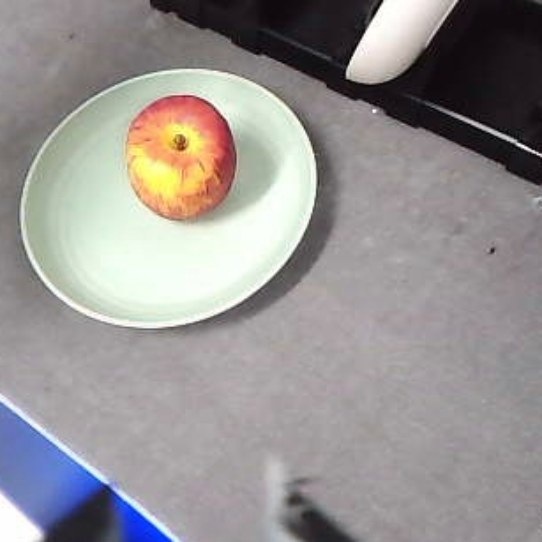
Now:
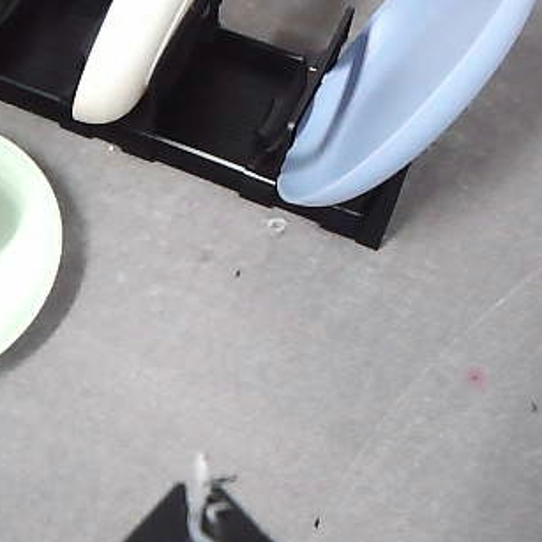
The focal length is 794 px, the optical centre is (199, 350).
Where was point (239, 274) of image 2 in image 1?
[493, 251]
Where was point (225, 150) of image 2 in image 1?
[497, 121]
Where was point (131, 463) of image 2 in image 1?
[354, 425]
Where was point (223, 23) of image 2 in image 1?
out of view
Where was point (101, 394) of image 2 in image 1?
[332, 353]
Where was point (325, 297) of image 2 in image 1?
out of view
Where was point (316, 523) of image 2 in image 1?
out of view
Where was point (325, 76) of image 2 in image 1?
out of view
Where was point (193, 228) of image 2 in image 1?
[450, 199]
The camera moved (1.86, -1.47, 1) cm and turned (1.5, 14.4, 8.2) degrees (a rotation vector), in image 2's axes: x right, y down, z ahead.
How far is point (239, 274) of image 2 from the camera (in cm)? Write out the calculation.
Match in image 1: (493, 251)
Lens distortion: small
Without the rotation = (493, 251) rotated by (-1.5, -14.4, -8.2) degrees = (267, 252)
Parallax in x = 267 − 239 = 28 px
Pixels from centre = 267 − 199 = 68 px
Depth = (focal length × move right − pixels from centre × move ahead) ÷ parallax = (794 × 1.86 − 68 × 1) ÷ 28 = (1476.84 − 68) ÷ 28 = 1408.84 ÷ 28 = 50.3 cm
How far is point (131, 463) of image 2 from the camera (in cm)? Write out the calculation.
Match in image 1: (354, 425)
Lens distortion: small
Without the rotation = (354, 425) rotated by (-1.5, -14.4, -8.2) degrees = (164, 436)
Parallax in x = 164 − 131 = 33 px
Pixels from centre = 164 − 199 = -35 px
Depth = (focal length × move right − pixels from centre × move ahead) ÷ parallax = (794 × 1.86 − (-35) × 1) ÷ 33 = (1476.84 − (-35)) ÷ 33 = 1511.84 ÷ 33 = 45.8 cm
